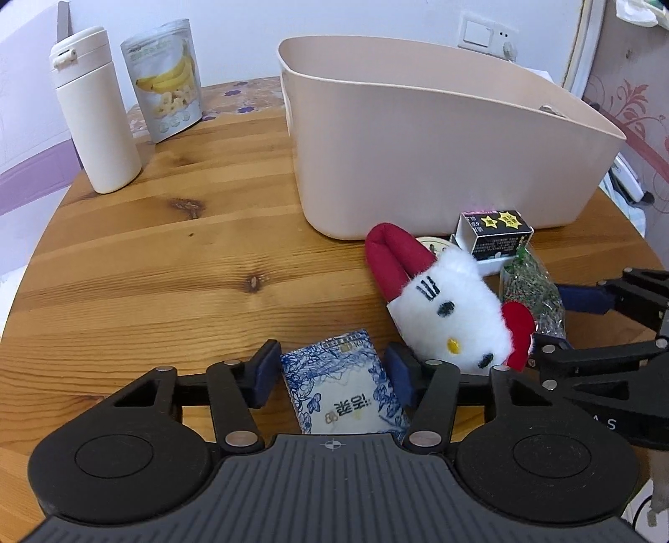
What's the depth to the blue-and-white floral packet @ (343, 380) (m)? ~0.13 metres
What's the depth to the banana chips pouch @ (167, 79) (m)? ~0.29 metres
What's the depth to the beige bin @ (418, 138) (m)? ~0.14 metres
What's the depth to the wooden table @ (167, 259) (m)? ~0.20 metres
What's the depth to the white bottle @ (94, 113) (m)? ~0.19 metres
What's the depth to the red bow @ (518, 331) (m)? ~0.12 metres
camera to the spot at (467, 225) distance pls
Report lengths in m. ~0.18 metres
